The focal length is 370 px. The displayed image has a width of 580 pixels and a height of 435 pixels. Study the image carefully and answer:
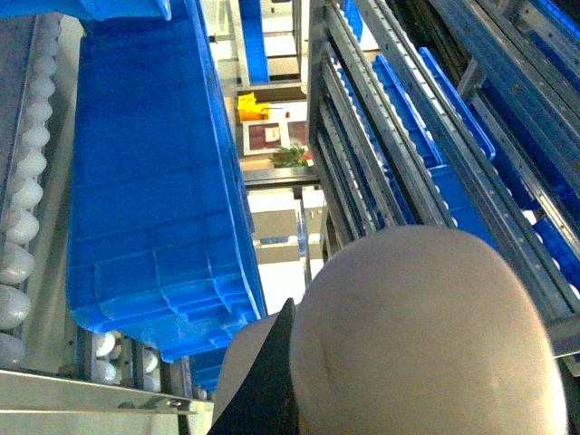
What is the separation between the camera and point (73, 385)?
11.60 inches

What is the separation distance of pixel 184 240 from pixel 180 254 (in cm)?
1.5

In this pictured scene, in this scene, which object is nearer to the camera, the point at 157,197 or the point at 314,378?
the point at 314,378

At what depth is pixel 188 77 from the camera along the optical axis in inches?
19.10

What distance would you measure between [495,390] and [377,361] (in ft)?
0.065

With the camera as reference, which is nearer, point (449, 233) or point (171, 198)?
point (449, 233)

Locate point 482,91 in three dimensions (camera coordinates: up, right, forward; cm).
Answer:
(47.6, 65.2, 128.1)

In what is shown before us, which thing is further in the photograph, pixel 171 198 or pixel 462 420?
pixel 171 198

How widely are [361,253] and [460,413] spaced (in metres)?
0.033

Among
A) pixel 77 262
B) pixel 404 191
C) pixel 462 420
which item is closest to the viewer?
pixel 462 420

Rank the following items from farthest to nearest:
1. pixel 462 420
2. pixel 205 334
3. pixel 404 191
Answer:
1. pixel 404 191
2. pixel 205 334
3. pixel 462 420

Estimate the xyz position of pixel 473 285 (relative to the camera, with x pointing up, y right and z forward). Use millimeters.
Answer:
(-11, 32, 67)

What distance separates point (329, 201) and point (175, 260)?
1014 mm

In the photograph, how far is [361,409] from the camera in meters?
0.064

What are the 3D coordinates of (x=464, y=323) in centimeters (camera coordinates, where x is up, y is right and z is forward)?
(-1.7, 2.9, 6.4)

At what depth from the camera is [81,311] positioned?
0.322m

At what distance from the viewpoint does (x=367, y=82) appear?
803 millimetres

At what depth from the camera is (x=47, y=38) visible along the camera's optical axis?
0.461 m

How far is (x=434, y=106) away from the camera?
0.585 m

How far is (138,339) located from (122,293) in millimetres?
131

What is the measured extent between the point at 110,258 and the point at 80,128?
0.180m

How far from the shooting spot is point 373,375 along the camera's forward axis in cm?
6.4

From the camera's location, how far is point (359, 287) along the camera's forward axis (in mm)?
70
